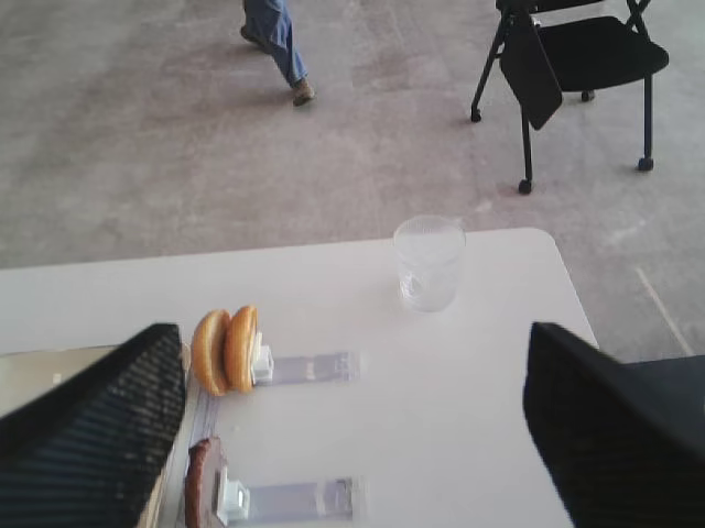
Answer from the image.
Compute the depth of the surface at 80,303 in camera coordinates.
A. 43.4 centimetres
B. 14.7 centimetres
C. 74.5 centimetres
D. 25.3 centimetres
C
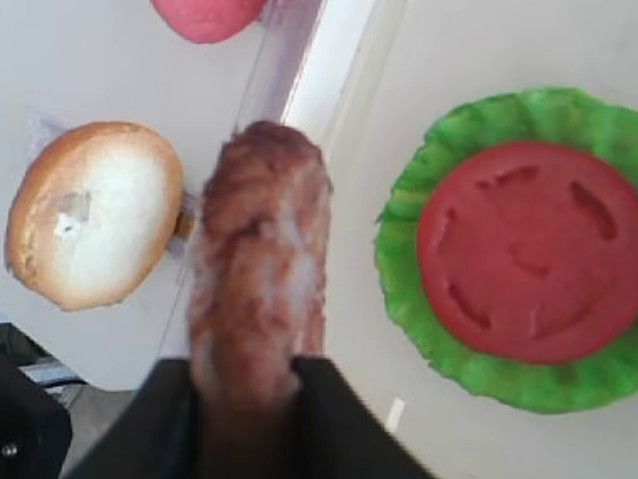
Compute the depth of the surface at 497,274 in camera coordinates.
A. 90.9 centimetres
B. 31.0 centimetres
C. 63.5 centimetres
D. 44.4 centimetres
B
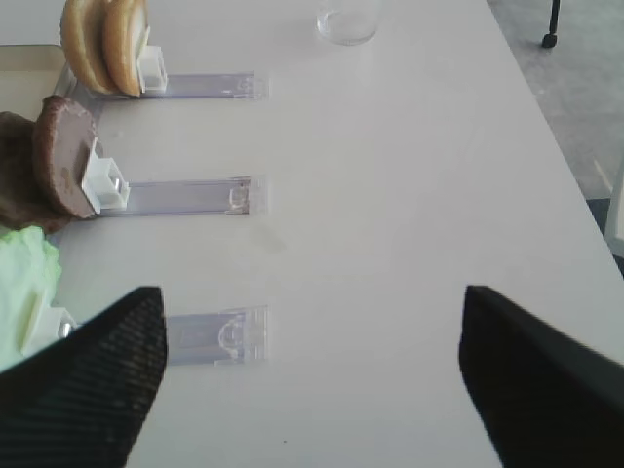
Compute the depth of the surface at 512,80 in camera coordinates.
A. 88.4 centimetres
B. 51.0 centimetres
B
